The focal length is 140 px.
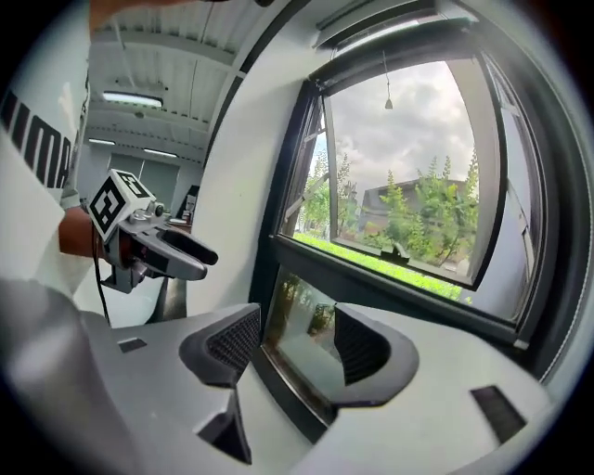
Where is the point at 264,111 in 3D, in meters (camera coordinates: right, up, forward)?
(-0.114, 0.452, 0.410)

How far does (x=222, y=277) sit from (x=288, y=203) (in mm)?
361

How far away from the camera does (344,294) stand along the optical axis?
0.288 metres

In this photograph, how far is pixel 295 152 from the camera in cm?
48.3

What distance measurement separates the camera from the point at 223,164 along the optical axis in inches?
15.04

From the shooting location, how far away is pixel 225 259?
0.456m

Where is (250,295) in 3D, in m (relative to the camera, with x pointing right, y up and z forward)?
(-0.190, -0.252, 0.550)

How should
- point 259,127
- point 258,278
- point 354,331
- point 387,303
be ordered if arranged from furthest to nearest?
point 258,278, point 259,127, point 387,303, point 354,331

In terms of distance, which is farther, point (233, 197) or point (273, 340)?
point (273, 340)

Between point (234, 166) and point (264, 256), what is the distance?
1.131ft

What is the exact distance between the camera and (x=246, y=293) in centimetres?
53.7

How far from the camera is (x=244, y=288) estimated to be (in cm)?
52.6

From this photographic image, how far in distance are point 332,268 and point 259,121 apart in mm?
535

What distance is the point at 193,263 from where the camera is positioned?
0.454 ft

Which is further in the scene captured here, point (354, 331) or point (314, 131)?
point (314, 131)

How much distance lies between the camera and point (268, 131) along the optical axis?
1.458ft

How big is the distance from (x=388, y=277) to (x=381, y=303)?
51mm
